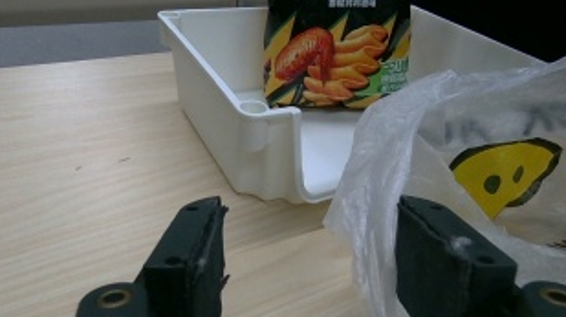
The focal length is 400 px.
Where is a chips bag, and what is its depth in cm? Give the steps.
Position in the image: (339, 19)
Edge pixels: (264, 43), (409, 43)
Apparent size = 409 − 264 = 145 px
Actual size ≈ 13.1 cm
Depth = focal length × actual size / apparent size = 400 × 13.1 / 145 = 36.1 cm
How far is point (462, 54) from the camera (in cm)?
40.6
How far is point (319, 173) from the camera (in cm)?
32.0
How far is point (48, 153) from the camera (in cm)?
30.6
